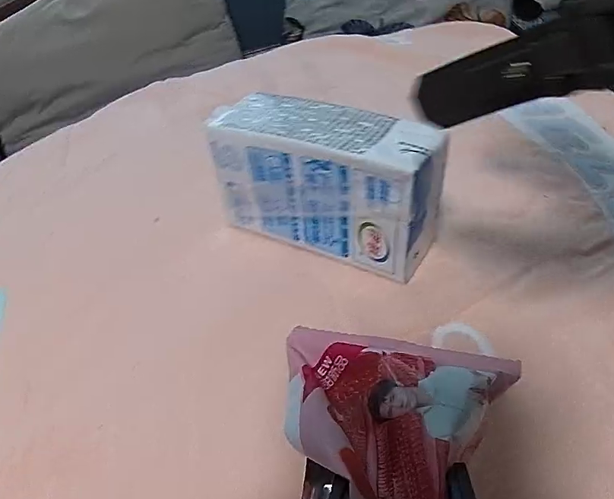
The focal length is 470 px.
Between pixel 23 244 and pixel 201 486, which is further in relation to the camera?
pixel 23 244

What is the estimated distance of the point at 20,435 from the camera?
0.609ft

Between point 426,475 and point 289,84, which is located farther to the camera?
point 289,84

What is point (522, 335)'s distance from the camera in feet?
0.617

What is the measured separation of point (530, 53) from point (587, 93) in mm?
354

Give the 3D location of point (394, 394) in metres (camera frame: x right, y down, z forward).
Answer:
(0.021, 0.035, 0.107)

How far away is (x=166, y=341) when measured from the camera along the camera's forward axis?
21.2cm

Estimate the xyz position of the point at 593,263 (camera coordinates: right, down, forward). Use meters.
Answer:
(0.151, 0.001, 0.216)

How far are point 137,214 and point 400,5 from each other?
97.9 cm

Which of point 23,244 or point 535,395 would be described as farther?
point 23,244

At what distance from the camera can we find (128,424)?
0.183m

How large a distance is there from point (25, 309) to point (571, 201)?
338mm

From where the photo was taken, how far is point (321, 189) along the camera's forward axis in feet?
0.678

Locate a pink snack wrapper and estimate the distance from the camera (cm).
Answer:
(399, 443), 9.9 cm

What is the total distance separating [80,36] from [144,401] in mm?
966

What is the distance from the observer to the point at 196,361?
20.1 centimetres

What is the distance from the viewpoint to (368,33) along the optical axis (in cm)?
103.2

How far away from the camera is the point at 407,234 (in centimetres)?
19.6
